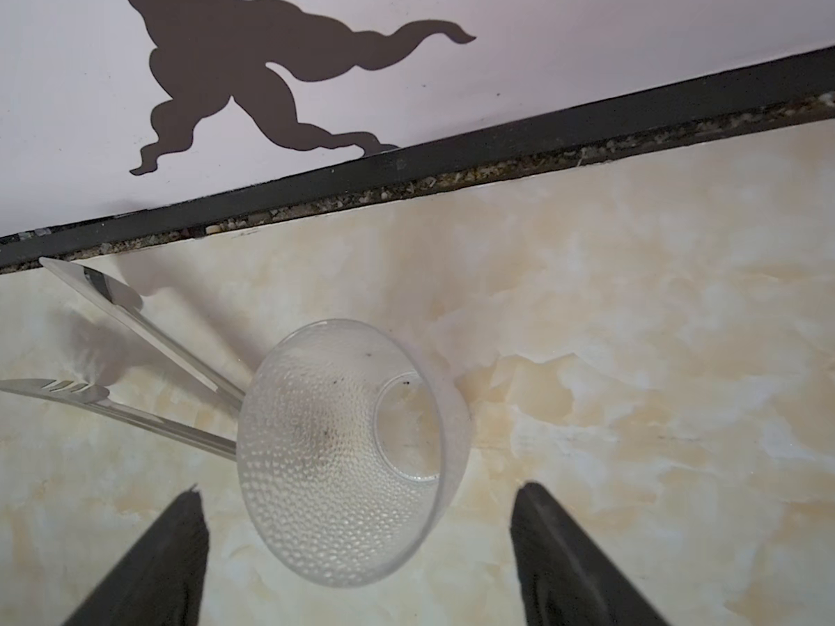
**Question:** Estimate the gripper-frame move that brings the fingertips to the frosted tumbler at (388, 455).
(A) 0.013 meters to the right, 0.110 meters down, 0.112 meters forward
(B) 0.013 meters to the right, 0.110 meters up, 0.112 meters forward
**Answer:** (A)

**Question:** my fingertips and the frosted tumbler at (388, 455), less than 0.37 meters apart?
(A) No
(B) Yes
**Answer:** (B)

